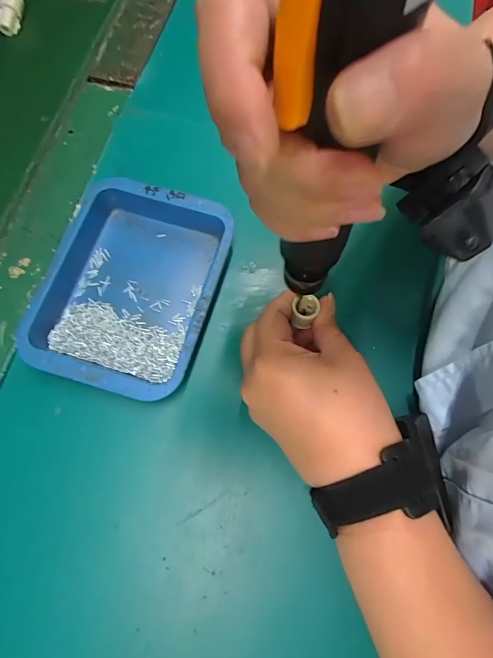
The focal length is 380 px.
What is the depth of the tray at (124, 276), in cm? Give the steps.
Opposite edges: (162, 188), (91, 386)
True size: about 15.8 cm
Size in pixels = sqrt((162 - 91)^2 + (386 - 188)^2) = 210 px
Distance = focal length * true size / size in pixels = 380 * 15.8 / 210 = 28.6 cm
